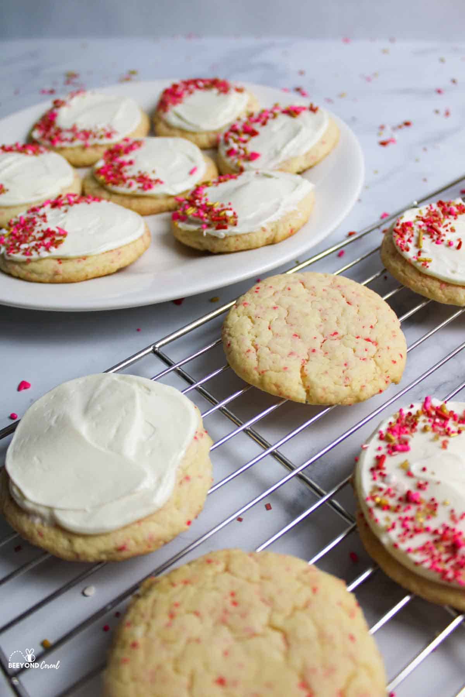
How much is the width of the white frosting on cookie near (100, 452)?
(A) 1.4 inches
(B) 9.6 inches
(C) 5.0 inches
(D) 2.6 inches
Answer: (D) 2.6 inches
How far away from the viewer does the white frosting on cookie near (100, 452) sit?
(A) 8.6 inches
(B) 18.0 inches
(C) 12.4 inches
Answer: (C) 12.4 inches
